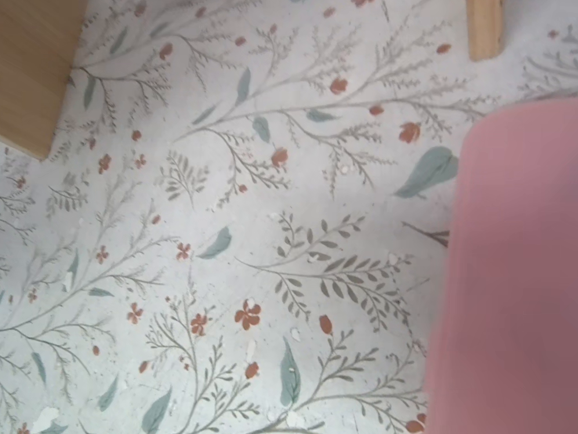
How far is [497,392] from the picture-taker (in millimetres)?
163

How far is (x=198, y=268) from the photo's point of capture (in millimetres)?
250

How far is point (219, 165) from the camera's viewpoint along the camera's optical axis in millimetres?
270

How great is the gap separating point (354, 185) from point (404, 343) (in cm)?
8.3

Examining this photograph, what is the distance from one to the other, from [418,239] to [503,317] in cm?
4.8

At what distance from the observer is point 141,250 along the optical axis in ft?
0.913

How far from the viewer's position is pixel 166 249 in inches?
10.56

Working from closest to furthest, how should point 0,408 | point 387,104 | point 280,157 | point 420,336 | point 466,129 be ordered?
point 420,336 < point 466,129 < point 387,104 < point 280,157 < point 0,408

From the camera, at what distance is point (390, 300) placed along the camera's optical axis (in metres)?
0.193

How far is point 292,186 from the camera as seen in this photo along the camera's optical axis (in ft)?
0.783

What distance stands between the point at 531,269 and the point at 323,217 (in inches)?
3.92

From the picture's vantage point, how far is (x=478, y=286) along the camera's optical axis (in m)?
0.178

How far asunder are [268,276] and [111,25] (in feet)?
1.048

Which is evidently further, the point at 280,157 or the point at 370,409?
the point at 280,157

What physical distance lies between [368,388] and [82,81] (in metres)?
0.381

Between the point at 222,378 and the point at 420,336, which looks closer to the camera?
the point at 420,336

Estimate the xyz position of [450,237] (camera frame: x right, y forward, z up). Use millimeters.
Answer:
(75, 190, -9)

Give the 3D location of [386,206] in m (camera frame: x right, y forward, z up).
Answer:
(0.050, 0.209, 0.005)

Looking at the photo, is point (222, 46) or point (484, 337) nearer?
point (484, 337)

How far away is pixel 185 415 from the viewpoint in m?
0.221

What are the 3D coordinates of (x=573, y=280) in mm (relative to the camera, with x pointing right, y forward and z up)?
(114, 165, -25)

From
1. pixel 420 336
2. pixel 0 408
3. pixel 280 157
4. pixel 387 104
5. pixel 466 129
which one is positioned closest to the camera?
pixel 420 336

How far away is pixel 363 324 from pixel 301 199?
0.077m
